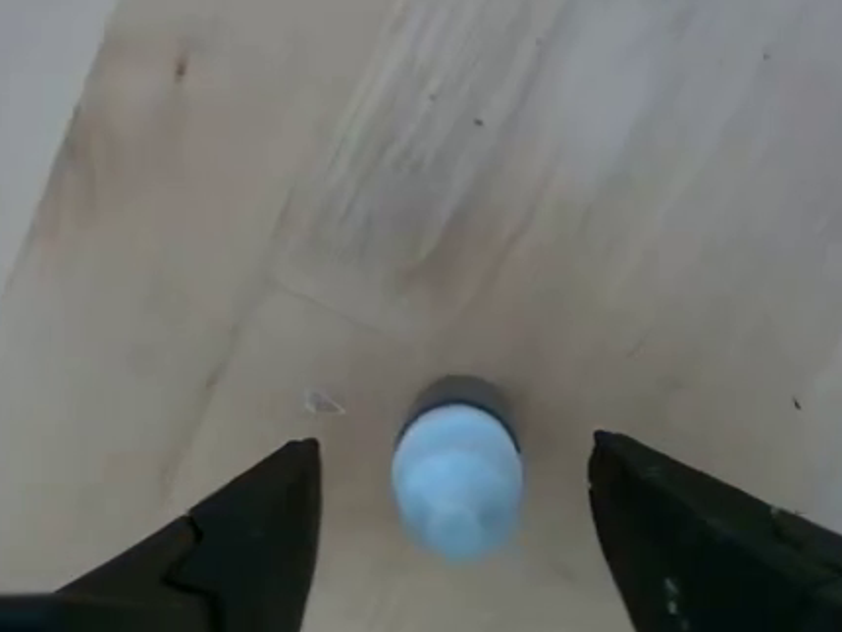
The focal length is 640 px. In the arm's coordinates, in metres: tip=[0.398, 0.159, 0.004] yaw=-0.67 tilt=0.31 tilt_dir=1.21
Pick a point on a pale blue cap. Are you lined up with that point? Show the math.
Pale blue cap: at (458, 495)
Going straight down, the gripper lands at: (450, 451)
Gap right in the picture ≈ 0.002 m
Gap up in the picture ≈ -0.001 m
Picture right, in the arm's axes = (cos(yaw), sin(yaw)) = (cos(-0.67), sin(-0.67)) = (0.784, -0.621)
Picture up, in the arm's axes = (-sin(yaw), cos(yaw)) = (0.621, 0.784)
Move = gap right * picture right + gap up * picture up = 0.002 * (0.784, -0.621) + (-0.001) * (0.621, 0.784) = (0.001, -0.002) m
Goal = tip + move = (0.398, 0.159) + (0.001, -0.002) = (0.399, 0.157) m
Distance to move = sqrt(0.001^2 + (-0.002)^2) = 0.002 m
Lined up (within 0.02 m)? 0.002 < 0.02, so yes
